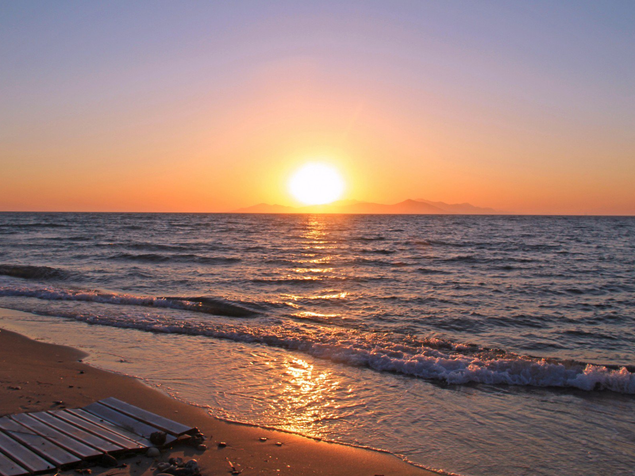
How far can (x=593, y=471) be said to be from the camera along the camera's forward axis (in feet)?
16.7

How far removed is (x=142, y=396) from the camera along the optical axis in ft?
22.9

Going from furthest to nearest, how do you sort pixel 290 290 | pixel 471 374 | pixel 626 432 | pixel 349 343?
1. pixel 290 290
2. pixel 349 343
3. pixel 471 374
4. pixel 626 432

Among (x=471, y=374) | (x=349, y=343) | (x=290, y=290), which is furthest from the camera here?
(x=290, y=290)

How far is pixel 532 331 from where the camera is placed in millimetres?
12150

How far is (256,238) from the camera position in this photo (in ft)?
160

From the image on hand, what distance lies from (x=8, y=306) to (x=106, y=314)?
405 centimetres

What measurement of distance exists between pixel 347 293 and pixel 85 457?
13.5 meters

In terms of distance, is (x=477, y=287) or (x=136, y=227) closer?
(x=477, y=287)

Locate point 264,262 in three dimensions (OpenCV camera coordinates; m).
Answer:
(-3.41, 1.60, 27.46)

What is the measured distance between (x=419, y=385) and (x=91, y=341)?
7729 millimetres

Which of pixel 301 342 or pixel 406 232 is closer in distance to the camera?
pixel 301 342

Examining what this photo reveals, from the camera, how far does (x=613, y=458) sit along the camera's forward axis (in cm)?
538

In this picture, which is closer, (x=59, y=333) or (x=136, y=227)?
(x=59, y=333)

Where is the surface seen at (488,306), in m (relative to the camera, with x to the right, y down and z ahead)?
(6.04, 2.43, 15.01)

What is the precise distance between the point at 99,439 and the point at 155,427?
25.7 inches

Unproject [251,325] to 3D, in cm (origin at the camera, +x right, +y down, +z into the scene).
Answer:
(-192, 253, 1242)

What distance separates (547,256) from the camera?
31.2 m

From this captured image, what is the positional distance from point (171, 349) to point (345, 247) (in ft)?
98.3

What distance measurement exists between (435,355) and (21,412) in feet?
24.7

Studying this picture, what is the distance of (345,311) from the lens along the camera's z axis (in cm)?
1432

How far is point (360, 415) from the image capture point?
6.46m

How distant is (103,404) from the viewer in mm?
5994
